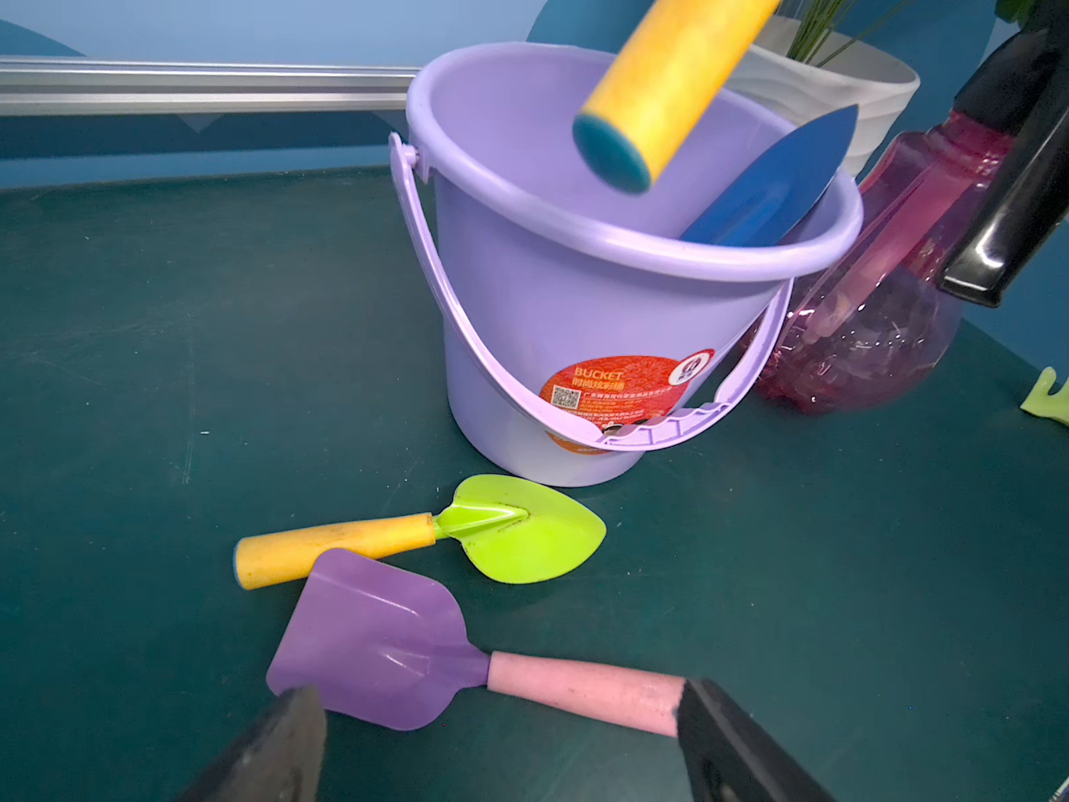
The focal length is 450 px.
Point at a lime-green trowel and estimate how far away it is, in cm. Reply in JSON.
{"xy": [526, 532], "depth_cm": 25.0}
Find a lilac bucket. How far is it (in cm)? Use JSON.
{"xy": [597, 313], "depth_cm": 16.9}
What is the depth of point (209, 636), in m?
0.218
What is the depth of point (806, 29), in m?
0.404
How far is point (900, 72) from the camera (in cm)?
39.5
